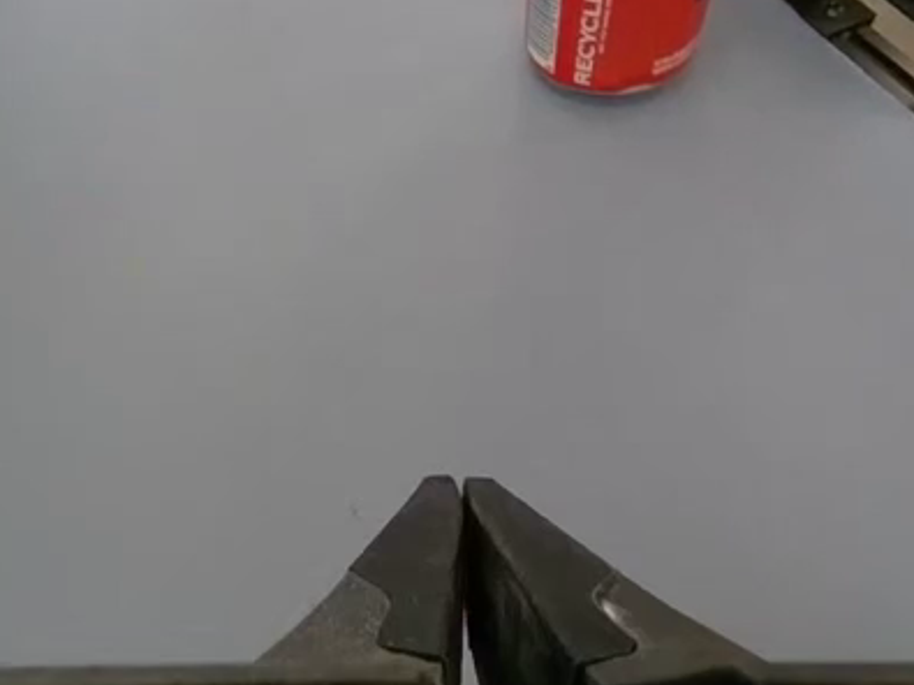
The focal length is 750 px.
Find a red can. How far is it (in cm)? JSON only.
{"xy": [616, 10], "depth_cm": 25.1}
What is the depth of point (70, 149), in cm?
30.2
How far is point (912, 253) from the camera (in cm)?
23.8
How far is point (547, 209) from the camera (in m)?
0.263
